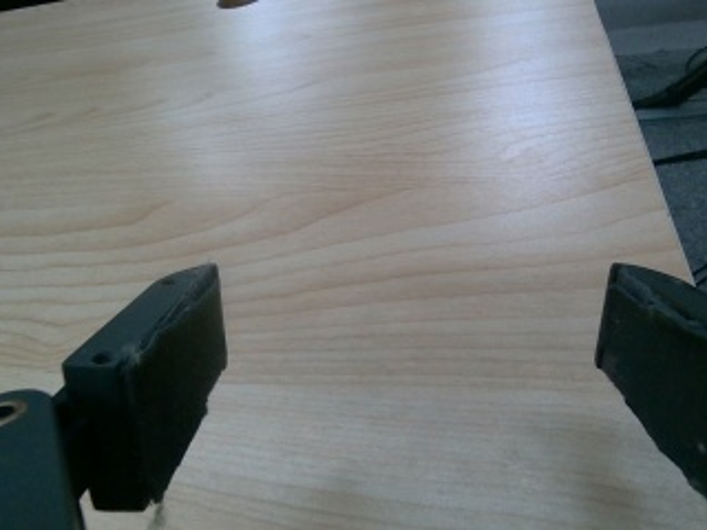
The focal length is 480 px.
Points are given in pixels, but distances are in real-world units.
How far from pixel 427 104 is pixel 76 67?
0.29m

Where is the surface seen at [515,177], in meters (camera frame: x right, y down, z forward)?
(0.061, -0.033, 0.177)

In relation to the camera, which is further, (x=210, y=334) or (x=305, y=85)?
(x=305, y=85)

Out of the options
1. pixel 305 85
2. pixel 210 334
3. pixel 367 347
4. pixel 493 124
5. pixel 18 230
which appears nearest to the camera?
pixel 210 334

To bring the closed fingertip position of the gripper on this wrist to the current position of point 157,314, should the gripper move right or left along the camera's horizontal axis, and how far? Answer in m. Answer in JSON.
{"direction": "left", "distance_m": 0.045}

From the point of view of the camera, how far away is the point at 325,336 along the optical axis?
0.489 feet

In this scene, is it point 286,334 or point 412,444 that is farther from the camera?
point 286,334

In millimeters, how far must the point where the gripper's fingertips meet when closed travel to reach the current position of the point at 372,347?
37

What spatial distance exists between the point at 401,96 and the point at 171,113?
0.14 m

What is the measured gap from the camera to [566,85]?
211 millimetres

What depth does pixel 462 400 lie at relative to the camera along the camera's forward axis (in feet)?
0.41

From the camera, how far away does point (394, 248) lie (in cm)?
16.8

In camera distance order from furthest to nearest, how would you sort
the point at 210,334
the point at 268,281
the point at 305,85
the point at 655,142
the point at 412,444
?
the point at 655,142 > the point at 305,85 > the point at 268,281 > the point at 412,444 > the point at 210,334

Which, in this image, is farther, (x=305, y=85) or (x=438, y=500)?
(x=305, y=85)

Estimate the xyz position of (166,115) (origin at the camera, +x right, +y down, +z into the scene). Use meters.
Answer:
(-0.106, -0.085, 0.278)

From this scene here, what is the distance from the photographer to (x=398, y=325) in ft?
0.48

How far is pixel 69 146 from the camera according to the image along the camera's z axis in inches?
11.01

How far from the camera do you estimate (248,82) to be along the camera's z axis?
28.4cm

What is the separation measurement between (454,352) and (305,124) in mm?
148

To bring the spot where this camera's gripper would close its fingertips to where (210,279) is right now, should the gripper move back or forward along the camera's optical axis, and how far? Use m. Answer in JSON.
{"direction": "back", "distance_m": 0.017}

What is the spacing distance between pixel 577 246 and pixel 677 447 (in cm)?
8.7

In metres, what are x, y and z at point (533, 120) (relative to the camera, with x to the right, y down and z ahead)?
(0.076, -0.061, 0.198)

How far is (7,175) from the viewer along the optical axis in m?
0.27

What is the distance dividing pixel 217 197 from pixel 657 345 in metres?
0.18

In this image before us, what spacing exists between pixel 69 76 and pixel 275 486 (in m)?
0.36

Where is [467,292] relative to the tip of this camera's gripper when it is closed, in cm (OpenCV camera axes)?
(2.2, 0.2, 3.6)

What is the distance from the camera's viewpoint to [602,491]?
104 millimetres
